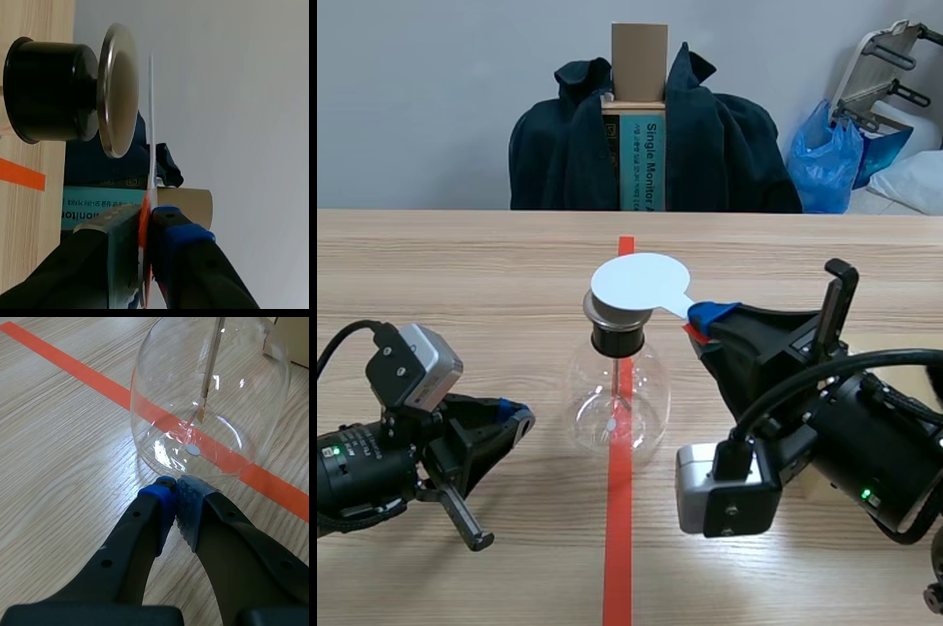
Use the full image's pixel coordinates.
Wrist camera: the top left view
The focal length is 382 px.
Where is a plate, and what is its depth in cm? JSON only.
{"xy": [117, 89], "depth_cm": 13.3}
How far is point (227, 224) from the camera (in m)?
1.21
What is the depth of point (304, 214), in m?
1.16
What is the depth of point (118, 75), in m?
0.13
